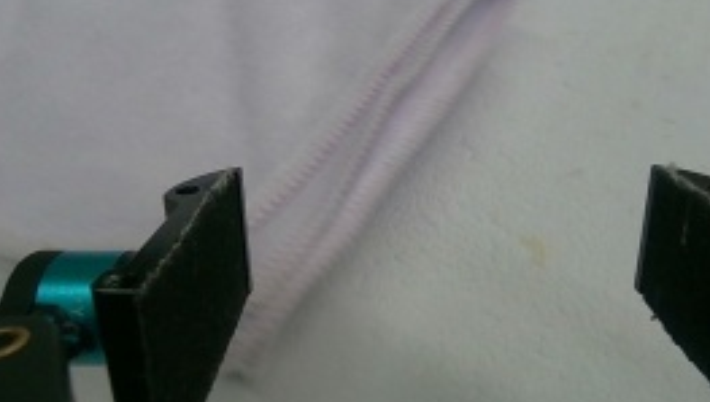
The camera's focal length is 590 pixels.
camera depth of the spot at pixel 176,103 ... 0.18 m.
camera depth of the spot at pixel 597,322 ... 0.15 m.
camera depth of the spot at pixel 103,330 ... 0.07 m.
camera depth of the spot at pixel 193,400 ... 0.08 m.
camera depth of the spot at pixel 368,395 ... 0.14 m.
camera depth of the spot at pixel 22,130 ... 0.18 m.
